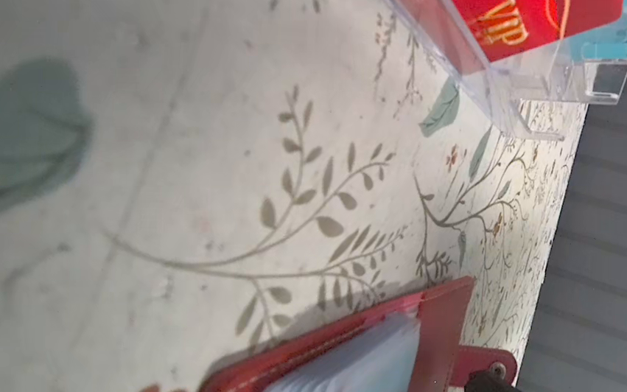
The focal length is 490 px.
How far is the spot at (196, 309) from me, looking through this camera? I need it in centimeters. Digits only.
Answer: 9.4
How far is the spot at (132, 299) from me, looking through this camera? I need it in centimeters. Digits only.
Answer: 8.3
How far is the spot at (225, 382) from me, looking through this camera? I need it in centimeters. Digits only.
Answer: 10.1
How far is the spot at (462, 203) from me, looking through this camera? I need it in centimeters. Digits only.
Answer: 21.3
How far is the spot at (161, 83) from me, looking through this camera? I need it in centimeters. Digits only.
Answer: 7.8
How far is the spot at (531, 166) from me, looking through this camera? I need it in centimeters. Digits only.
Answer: 34.5
